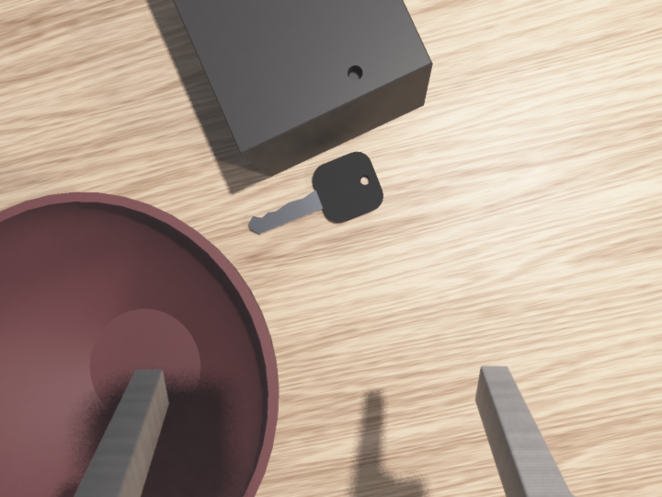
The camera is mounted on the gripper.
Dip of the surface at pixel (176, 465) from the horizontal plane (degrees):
42°
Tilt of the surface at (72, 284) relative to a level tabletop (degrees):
44°
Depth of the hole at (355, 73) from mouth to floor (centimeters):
0.5 cm
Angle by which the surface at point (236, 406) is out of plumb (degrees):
44°
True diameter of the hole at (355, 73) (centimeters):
0.5 cm
